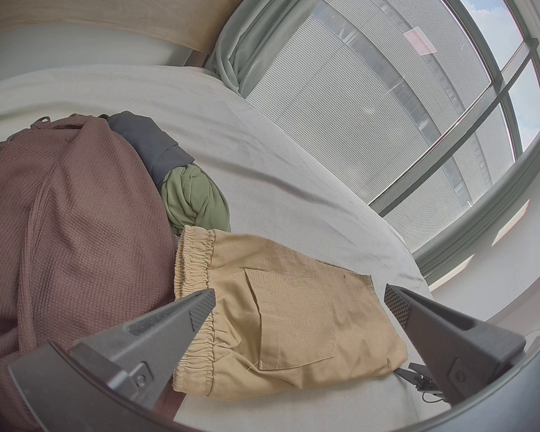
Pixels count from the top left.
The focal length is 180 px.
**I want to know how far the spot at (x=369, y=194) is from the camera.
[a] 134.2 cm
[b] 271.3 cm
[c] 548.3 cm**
a

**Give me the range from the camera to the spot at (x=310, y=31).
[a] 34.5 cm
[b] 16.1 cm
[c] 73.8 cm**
c

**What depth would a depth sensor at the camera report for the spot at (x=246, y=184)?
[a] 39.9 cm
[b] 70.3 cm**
a

